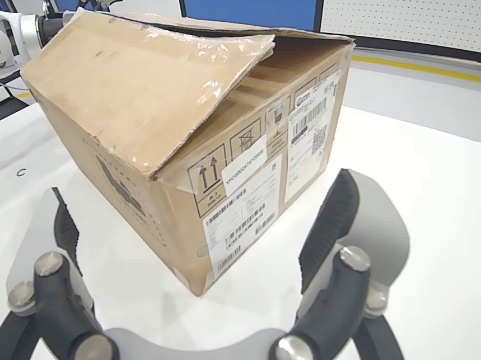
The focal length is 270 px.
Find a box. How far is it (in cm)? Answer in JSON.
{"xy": [246, 116], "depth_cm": 18.8}
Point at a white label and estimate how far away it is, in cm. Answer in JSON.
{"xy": [311, 118], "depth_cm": 25.8}
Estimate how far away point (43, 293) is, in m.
0.072
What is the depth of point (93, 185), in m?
0.397
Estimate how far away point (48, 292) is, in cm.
7.2
